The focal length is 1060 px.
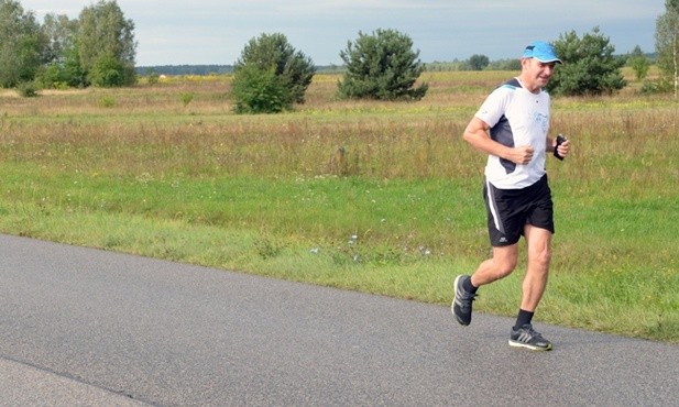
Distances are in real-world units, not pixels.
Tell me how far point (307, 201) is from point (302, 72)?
5369 centimetres

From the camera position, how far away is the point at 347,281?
31.2ft

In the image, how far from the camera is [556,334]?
24.0 feet

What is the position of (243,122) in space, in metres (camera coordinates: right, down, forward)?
(-3.43, -2.90, 38.12)

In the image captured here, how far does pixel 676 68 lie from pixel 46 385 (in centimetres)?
7353

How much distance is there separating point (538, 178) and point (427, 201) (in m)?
9.31

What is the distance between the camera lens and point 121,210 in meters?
16.1

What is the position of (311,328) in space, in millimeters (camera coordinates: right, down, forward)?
(-196, 890, 7586)

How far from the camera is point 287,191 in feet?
58.4

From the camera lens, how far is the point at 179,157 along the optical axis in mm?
24125

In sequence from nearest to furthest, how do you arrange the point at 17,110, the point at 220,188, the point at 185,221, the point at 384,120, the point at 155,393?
1. the point at 155,393
2. the point at 185,221
3. the point at 220,188
4. the point at 384,120
5. the point at 17,110

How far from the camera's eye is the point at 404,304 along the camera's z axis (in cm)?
853

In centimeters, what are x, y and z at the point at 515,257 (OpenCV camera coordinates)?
(117, 36, 707)

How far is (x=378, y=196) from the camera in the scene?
56.3 ft

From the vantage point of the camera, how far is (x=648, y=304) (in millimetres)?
7957

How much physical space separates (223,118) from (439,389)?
45.1 metres

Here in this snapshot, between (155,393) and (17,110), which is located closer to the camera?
(155,393)

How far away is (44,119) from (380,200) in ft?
123

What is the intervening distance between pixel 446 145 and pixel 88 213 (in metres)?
10.1

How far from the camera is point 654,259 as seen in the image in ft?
35.3

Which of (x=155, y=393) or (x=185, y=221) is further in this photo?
(x=185, y=221)

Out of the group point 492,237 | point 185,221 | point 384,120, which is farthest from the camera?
point 384,120

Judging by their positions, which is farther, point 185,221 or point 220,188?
point 220,188
